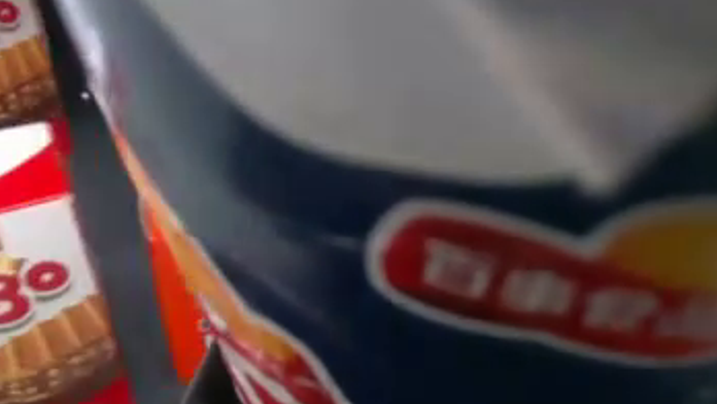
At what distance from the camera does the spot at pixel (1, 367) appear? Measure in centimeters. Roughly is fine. 29 centimeters.
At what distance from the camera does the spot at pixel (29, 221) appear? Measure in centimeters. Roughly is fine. 25 centimeters.
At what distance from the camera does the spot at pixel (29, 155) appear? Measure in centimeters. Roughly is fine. 26 centimeters.
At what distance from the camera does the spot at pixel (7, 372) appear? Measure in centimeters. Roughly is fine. 29 centimeters.
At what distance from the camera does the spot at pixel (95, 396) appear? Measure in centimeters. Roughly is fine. 32 centimeters.
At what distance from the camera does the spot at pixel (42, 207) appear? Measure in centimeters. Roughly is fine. 25 centimeters.
